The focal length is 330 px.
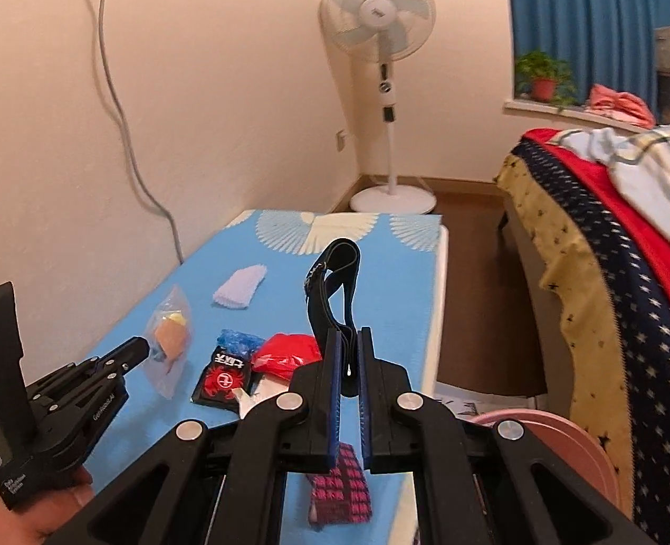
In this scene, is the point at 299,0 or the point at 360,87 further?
the point at 360,87

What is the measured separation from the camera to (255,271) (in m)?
0.512

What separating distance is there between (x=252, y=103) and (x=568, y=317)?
2.688ft

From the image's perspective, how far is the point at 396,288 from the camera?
0.460 meters

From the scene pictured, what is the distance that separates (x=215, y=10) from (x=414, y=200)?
44.84 inches

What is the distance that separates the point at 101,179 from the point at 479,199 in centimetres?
154.9

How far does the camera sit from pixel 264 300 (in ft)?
1.567

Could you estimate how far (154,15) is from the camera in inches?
14.38

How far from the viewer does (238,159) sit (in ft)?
2.326

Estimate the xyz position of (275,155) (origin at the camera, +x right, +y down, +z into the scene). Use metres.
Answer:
(-0.170, -0.328, 0.865)

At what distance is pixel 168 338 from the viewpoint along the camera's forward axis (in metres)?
0.258

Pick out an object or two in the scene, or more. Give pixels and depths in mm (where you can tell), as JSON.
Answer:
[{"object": "black packet", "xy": [225, 376], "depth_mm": 343}, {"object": "red bag", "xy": [288, 353], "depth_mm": 339}, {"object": "black strap", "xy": [335, 284]}, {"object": "desk", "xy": [401, 284], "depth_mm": 465}, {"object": "white cloth", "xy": [241, 289], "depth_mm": 481}, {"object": "pink bin", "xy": [575, 437], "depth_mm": 259}]

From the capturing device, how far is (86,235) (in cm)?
37.2

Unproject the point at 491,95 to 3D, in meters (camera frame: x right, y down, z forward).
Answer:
(0.723, -0.818, 1.218)

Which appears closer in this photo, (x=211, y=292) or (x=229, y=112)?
(x=211, y=292)

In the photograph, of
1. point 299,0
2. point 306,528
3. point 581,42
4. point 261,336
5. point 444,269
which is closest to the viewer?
point 306,528

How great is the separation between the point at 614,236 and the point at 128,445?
65.5cm

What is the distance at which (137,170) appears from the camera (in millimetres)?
438
